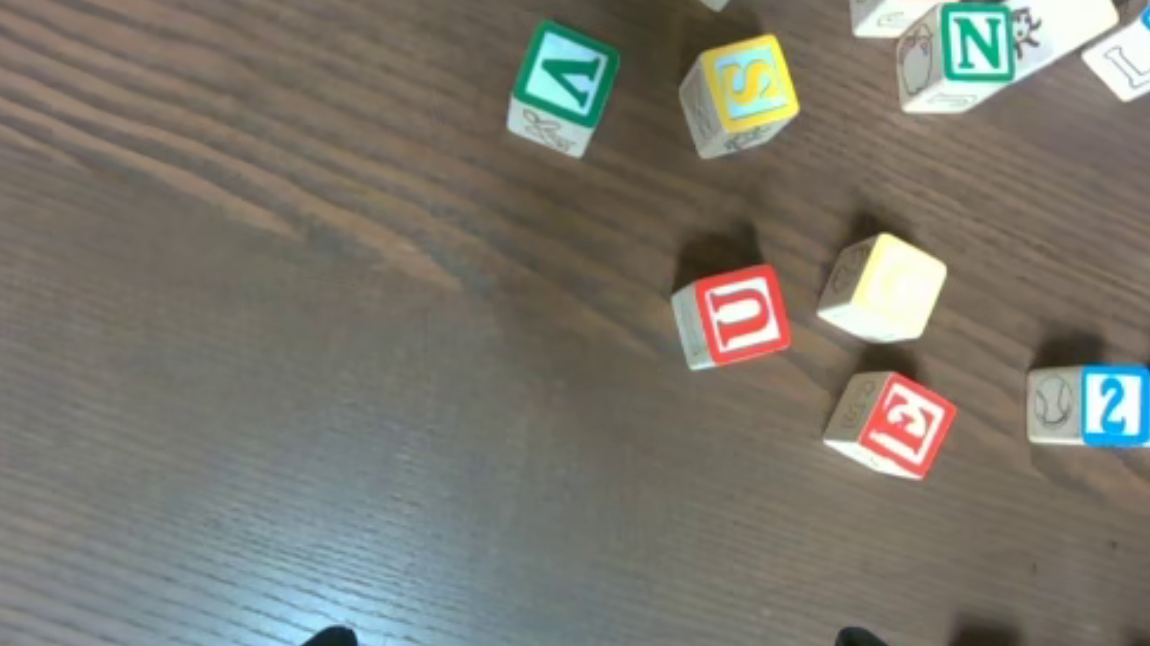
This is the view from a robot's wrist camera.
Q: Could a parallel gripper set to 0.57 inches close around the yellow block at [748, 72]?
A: nope
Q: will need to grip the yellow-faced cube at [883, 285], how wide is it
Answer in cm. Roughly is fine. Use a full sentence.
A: The span of the yellow-faced cube at [883, 285] from edge to edge is 4 centimetres.
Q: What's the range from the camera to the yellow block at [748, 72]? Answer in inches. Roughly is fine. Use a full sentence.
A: The distance between the lens and the yellow block at [748, 72] is 11 inches.
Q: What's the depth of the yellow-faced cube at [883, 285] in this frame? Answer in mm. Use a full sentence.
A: The estimated depth of the yellow-faced cube at [883, 285] from the camera is 275 millimetres.
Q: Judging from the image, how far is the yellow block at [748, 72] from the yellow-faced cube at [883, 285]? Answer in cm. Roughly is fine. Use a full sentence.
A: The segment joining the yellow block at [748, 72] and the yellow-faced cube at [883, 285] has a length of 9 centimetres.
